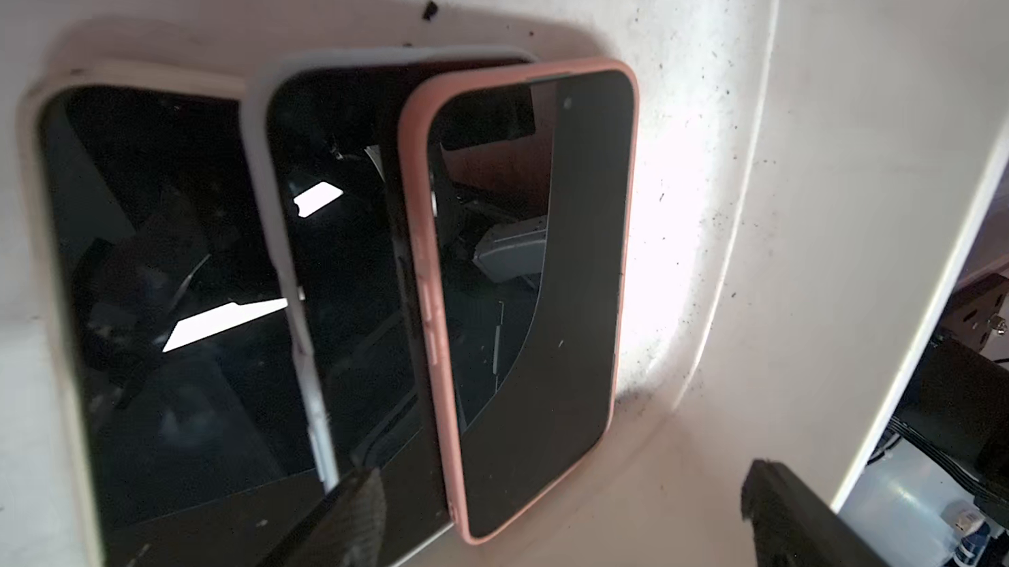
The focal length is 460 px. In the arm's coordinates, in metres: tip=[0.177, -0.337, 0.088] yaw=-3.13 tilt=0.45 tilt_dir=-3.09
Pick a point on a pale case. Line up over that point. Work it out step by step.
Pale case: at (343, 261)
Where the gripper would land: (498, 345)
Error right in the picture: about -0.035 m
Error up in the picture: about 0.035 m
Picture right, in the arm's axes = (cos(yaw), sin(yaw)) = (cos(-3.13), sin(-3.13)) = (-1.000, -0.012)
Picture up, in the arm's axes = (-sin(yaw), cos(yaw)) = (0.012, -1.000)
Move = error right * picture right + error up * picture up = -0.035 * (-1.000, -0.012) + 0.035 * (0.012, -1.000) = (0.035, -0.035) m
Target = tip + move = (0.177, -0.337) + (0.035, -0.035) = (0.212, -0.372) m
Length of the move = sqrt(0.035^2 + (-0.035)^2) = 0.049 m
Lined up before moving (within 0.02 m)? 0.049 >= 0.02, so no
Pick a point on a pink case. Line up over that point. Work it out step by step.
Pink case: at (534, 284)
Where the gripper would land: (498, 345)
Error right in the picture: about 0.013 m
Error up in the picture: about 0.014 m
Picture right, in the arm's axes = (cos(yaw), sin(yaw)) = (cos(-3.13), sin(-3.13)) = (-1.000, -0.012)
Picture up, in the arm's axes = (-sin(yaw), cos(yaw)) = (0.012, -1.000)
Move = error right * picture right + error up * picture up = 0.013 * (-1.000, -0.012) + 0.014 * (0.012, -1.000) = (-0.013, -0.014) m
Target = tip + move = (0.177, -0.337) + (-0.013, -0.014) = (0.164, -0.351) m
Length of the move = sqrt((-0.013)^2 + (-0.014)^2) = 0.019 m
Lined up before moving (within 0.02 m)? 0.019 < 0.02, so yes
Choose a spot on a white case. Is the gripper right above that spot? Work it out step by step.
White case: at (151, 316)
Where the gripper would land: (498, 345)
Error right in the picture: about -0.076 m
Error up in the picture: about 0.024 m
Picture right, in the arm's axes = (cos(yaw), sin(yaw)) = (cos(-3.13), sin(-3.13)) = (-1.000, -0.012)
Picture up, in the arm's axes = (-sin(yaw), cos(yaw)) = (0.012, -1.000)
Move = error right * picture right + error up * picture up = -0.076 * (-1.000, -0.012) + 0.024 * (0.012, -1.000) = (0.076, -0.023) m
Target = tip + move = (0.177, -0.337) + (0.076, -0.023) = (0.253, -0.360) m
Length of the move = sqrt(0.076^2 + (-0.023)^2) = 0.079 m
Lined up (within 0.02 m)? 0.079 >= 0.02, so no
